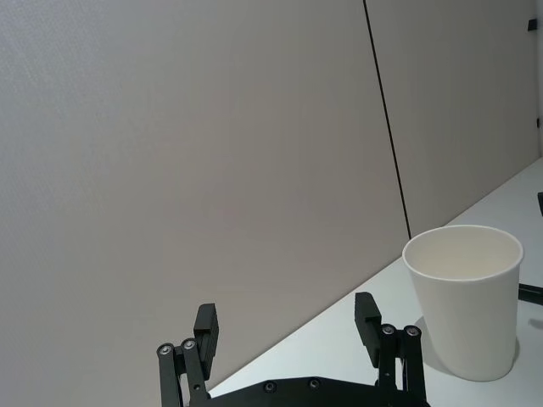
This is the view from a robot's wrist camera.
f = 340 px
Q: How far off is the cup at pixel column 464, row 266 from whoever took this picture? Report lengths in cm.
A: 31 centimeters from the camera.
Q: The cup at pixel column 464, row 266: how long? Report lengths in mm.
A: I'd say 131 millimeters.
